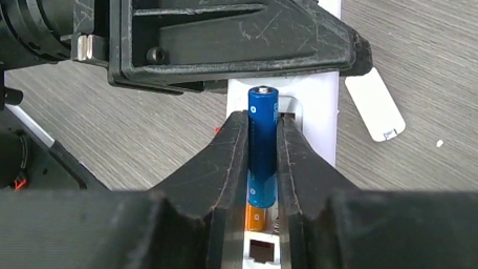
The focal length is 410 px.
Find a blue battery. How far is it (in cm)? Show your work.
Pixel: (262, 98)
Opposite edges: (263, 86), (263, 207)
Size in pixels = 207 - 86 = 121 px
Physical size ≈ 4.3 cm
Distance = focal length · physical size / size in pixels = 410 · 4.3 / 121 = 14.6 cm
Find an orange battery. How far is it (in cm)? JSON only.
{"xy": [255, 215], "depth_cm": 15.0}
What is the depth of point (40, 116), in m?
0.439
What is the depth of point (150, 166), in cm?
37.8
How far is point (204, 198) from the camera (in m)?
0.076
